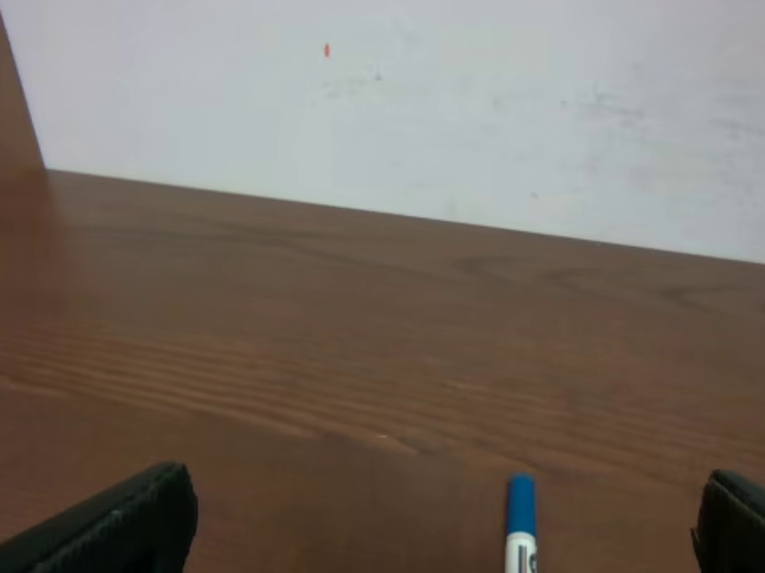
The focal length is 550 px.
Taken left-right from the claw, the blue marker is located 0.038 metres right.
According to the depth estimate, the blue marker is 0.248 metres from the camera.
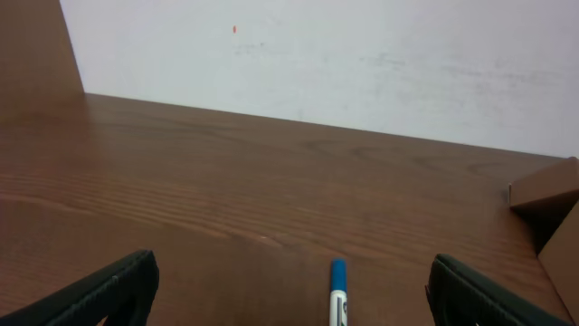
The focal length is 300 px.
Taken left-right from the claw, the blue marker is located 0.043 metres right.
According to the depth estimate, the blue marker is 0.263 metres from the camera.
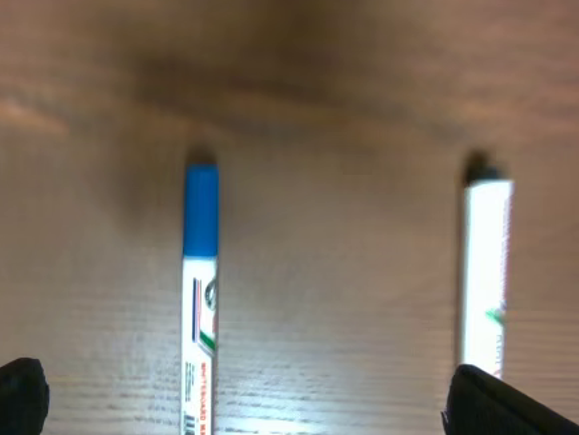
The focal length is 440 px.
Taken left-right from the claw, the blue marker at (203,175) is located 0.016 metres left.
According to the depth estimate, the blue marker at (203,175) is 0.184 metres from the camera.
